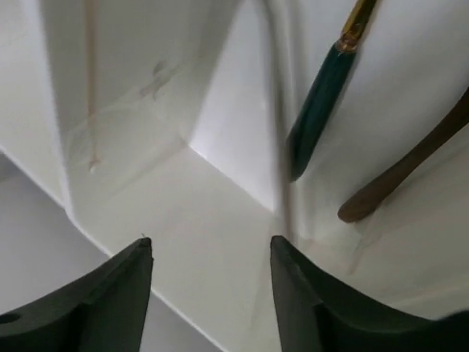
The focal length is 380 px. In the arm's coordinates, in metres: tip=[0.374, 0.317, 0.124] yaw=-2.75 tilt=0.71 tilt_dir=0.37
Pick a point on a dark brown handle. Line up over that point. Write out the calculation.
Dark brown handle: pixel (434, 144)
Where the gripper would land: (308, 149)
Gap right in the picture ≈ 0.048 m
Gap up in the picture ≈ 0.022 m
Picture right, in the arm's axes = (cos(yaw), sin(yaw)) = (cos(-2.75), sin(-2.75)) = (-0.924, -0.382)
Picture up, in the arm's axes = (-sin(yaw), cos(yaw)) = (0.382, -0.924)
Move = gap right × picture right + gap up × picture up = 0.048 × (-0.924, -0.382) + 0.022 × (0.382, -0.924) = (-0.036, -0.039) m
New position = tip + move = (0.374, 0.317) + (-0.036, -0.039) = (0.338, 0.278) m
Length of the move = √((-0.036)² + (-0.039)²) = 0.053 m
Lined up already (within 0.02 m)? 0.053 ≥ 0.02, so no
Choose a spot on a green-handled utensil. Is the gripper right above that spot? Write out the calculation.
Green-handled utensil: pixel (319, 106)
Where the gripper would land: (308, 149)
Gap right in the picture ≈ 0.002 m
Gap up in the picture ≈ 0.026 m
Picture right, in the arm's axes = (cos(yaw), sin(yaw)) = (cos(-2.75), sin(-2.75)) = (-0.924, -0.382)
Picture up, in the arm's axes = (-sin(yaw), cos(yaw)) = (0.382, -0.924)
Move = gap right × picture right + gap up × picture up = 0.002 × (-0.924, -0.382) + 0.026 × (0.382, -0.924) = (0.008, -0.025) m
New position = tip + move = (0.374, 0.317) + (0.008, -0.025) = (0.382, 0.292) m
Length of the move = √(0.008² + (-0.025)²) = 0.026 m
Lined up (within 0.02 m)? 0.026 ≥ 0.02, so no
